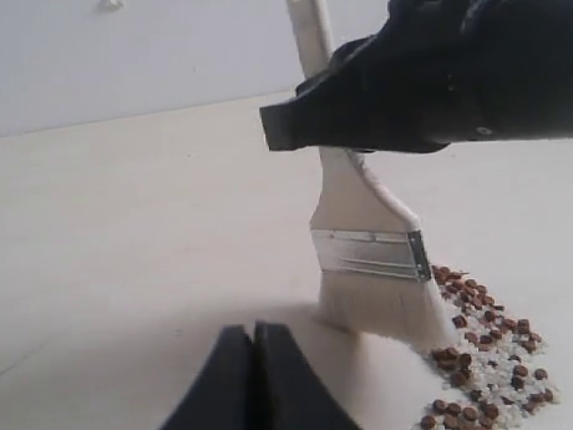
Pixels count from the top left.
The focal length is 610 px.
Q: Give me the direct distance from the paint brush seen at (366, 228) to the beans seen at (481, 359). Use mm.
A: Around 116 millimetres
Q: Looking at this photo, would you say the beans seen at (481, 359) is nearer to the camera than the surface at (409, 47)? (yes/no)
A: No
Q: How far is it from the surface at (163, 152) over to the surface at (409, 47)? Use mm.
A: Around 423 millimetres
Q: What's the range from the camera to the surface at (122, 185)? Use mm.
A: Around 568 millimetres
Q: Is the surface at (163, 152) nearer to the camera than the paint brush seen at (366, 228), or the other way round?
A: The paint brush seen at (366, 228)
